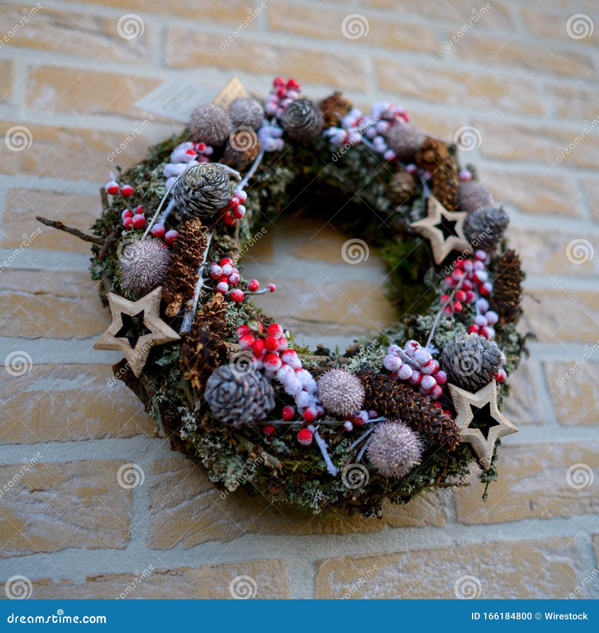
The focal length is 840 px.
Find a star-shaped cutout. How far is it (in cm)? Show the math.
Pixel: (480, 420)
Edge pixels: (471, 391), (489, 466)
Apparent size = √((489 − 471)² + (466 − 391)²) = 77 px
Real size ≈ 5.1 cm
Distance from the camera = focal length × real size / apparent size = 840 × 5.1 / 77 = 55.6 cm
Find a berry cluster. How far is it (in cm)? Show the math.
Pixel: (282, 368)
Edge pixels: (249, 323), (317, 417)
Apparent size = √((317 − 249)² + (417 − 323)²) = 116 px
Real size ≈ 7.4 cm
Distance from the camera = focal length × real size / apparent size = 840 × 7.4 / 116 = 53.6 cm
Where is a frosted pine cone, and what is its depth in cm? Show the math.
Pixel: (238, 396)
Edge pixels: (205, 388), (274, 404)
Apparent size = √((274 − 205)² + (404 − 388)²) = 71 px
Real size ≈ 4.3 cm
Distance from the camera = focal length × real size / apparent size = 840 × 4.3 / 71 = 50.9 cm
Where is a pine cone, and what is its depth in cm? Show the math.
Pixel: (409, 408)
Edge pixels: (358, 374), (459, 441)
Apparent size = √((459 − 358)² + (441 − 374)²) = 121 px
Real size ≈ 7.9 cm
Distance from the camera = focal length × real size / apparent size = 840 × 7.9 / 121 = 54.8 cm
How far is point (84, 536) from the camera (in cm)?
55.9
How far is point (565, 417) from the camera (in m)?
0.691
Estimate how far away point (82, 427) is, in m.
0.586
